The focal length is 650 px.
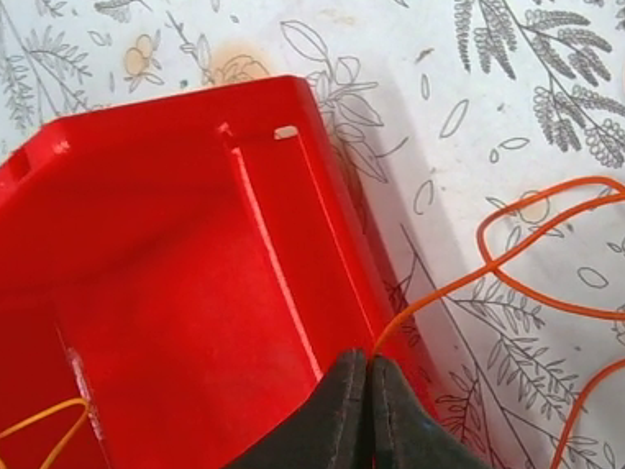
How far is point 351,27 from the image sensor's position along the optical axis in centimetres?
20.6

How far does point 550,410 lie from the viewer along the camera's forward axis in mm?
179

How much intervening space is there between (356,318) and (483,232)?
4.7 centimetres

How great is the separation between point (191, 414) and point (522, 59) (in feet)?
0.57

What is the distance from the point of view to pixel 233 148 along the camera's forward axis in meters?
0.18

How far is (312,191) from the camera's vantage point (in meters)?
0.18

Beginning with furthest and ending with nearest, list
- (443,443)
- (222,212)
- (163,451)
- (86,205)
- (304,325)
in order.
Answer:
(163,451)
(222,212)
(86,205)
(304,325)
(443,443)

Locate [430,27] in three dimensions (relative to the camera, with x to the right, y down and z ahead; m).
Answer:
(0.035, -0.061, 0.192)

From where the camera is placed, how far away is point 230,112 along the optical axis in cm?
17.6

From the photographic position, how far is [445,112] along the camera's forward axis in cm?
19.1

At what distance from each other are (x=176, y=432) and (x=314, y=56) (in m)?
0.15

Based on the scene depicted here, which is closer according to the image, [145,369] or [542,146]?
[542,146]

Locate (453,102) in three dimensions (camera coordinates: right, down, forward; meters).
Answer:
(0.042, -0.039, 0.189)

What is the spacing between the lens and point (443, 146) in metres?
0.19

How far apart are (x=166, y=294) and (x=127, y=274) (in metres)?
0.02

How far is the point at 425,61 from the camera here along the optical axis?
7.62 inches

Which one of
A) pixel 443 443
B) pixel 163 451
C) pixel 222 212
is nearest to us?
pixel 443 443

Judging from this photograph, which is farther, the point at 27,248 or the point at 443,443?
the point at 27,248

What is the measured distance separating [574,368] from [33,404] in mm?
208

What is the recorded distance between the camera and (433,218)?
0.20 m

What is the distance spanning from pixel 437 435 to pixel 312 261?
0.284 feet

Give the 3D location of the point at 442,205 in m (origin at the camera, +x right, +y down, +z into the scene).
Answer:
(0.039, -0.009, 0.193)

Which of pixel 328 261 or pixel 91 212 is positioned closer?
pixel 328 261
